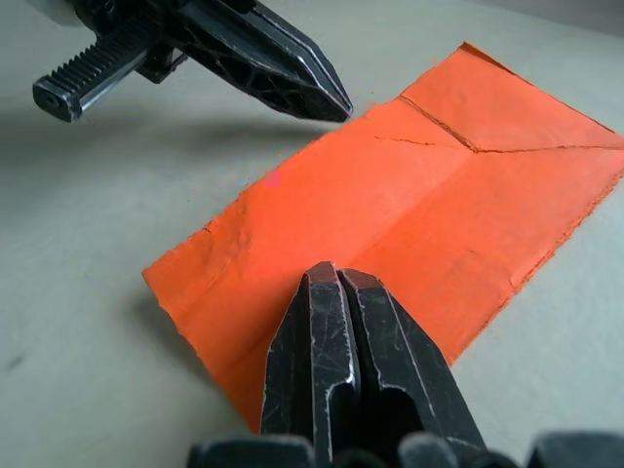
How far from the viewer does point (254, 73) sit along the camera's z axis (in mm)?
137

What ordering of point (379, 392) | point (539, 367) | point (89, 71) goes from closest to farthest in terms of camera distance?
1. point (379, 392)
2. point (539, 367)
3. point (89, 71)

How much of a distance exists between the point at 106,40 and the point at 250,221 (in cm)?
8.3

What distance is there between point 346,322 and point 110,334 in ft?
0.274

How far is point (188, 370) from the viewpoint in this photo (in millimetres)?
107

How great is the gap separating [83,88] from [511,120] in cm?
15.0

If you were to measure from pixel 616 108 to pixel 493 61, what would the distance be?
5.5 cm

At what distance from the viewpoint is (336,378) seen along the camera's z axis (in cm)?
5.8

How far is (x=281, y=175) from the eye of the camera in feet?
0.435

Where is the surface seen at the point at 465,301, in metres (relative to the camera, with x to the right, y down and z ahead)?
(0.041, 0.019, 0.102)

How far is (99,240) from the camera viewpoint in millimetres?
141

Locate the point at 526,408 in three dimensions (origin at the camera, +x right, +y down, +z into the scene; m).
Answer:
(0.051, 0.042, 0.090)

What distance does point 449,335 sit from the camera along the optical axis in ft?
0.319

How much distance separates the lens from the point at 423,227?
0.118 m

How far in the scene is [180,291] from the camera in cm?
10.6

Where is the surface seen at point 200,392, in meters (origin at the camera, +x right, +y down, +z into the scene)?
(-0.030, 0.043, 0.102)

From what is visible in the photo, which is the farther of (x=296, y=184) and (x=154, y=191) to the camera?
(x=154, y=191)

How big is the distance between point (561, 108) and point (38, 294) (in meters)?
0.199

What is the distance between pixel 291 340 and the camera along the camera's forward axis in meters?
0.070

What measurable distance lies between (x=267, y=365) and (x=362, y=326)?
18 mm

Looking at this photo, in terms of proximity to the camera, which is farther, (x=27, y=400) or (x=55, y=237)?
(x=55, y=237)

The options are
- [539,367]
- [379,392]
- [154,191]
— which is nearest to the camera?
[379,392]

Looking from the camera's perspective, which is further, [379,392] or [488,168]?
[488,168]
